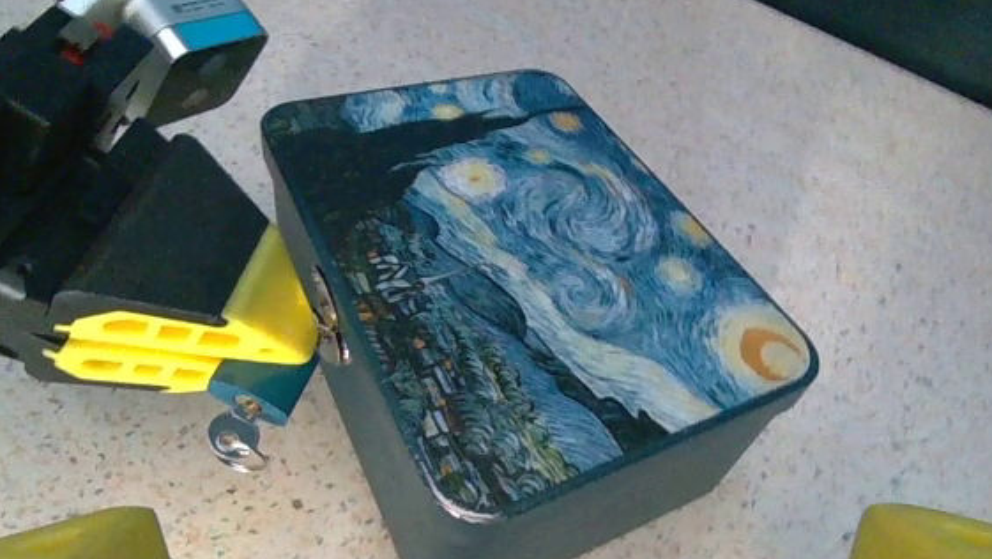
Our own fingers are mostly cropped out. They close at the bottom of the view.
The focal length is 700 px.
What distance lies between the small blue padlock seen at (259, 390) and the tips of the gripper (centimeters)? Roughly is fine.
12 centimeters
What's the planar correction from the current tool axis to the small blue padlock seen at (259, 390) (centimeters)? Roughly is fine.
7 centimeters left, 4 centimeters down
